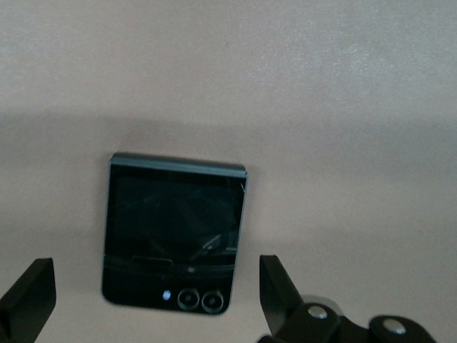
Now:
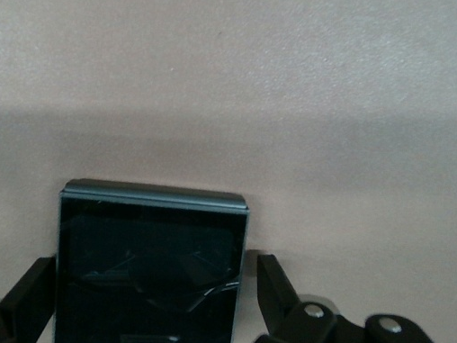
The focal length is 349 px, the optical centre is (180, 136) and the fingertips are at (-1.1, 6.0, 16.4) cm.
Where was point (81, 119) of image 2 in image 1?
[122, 107]
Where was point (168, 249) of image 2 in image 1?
[188, 204]
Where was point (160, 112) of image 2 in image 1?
[182, 102]
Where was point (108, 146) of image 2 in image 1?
[142, 128]
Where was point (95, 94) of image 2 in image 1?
[133, 88]
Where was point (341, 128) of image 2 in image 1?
[319, 115]
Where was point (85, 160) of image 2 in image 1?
[124, 139]
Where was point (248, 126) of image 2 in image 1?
[248, 114]
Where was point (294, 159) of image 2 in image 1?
[283, 139]
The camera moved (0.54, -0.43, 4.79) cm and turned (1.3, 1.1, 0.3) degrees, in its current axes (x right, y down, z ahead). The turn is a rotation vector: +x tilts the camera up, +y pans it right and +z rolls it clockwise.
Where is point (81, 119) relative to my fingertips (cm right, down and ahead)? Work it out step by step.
Match in image 1: (122, 107)
Lens distortion: small
With the camera's turn undone = (122, 107) rotated by (-1.3, -1.1, -0.3) degrees = (115, 115)
Shift in x = 115 − 81 = 34 px
Pixels from centre = 115 − 180 = -65 px
Depth = (focal length × move right − pixels from centre × move ahead) / shift = (349 × 0.54 − (-65) × 4.79) / 34 = (188.46 − (-311.35)) / 34 = 499.81 / 34 = 14.7 cm
Right of the camera = (x − centre x) × depth / focal length = (81 − 180) × 14.7 / 349 = -4.2 cm
Down from the camera = (y − centre y) × depth / focal length = (119 − 136) × 14.7 / 349 = -0.7 cm
From the fingertips = (right, down, depth) − fingertips = (-4.2, -0.7, 14.7) − (-1.1, 6.0, 16.4) = (-3.1, -6.7, -1.7) cm
Between the fingers? no
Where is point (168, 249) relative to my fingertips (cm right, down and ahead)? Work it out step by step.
Match in image 1: (188, 204)
Lens distortion: small
With the camera's turn undone = (188, 204) rotated by (-1.3, -1.1, -0.3) degrees = (182, 212)
Shift in y = 212 − 249 = -37 px
Pixels from centre = 212 − 136 = 76 px
Depth = (focal length × move down − pixels from centre × move ahead) / shift = (349 × (-0.43) − 76 × 4.79) / (-37) = (-150.07 − 364.04) / (-37) = -514.11 / (-37) = 13.9 cm
Right of the camera = (x − centre x) × depth / focal length = (168 − 180) × 13.9 / 349 = -0.5 cm
Down from the camera = (y − centre y) × depth / focal length = (249 − 136) × 13.9 / 349 = 4.5 cm
From the fingertips = (right, down, depth) − fingertips = (-0.5, 4.5, 13.9) − (-1.1, 6.0, 16.4) = (0.6, -1.5, -2.5) cm
Between the fingers? maybe
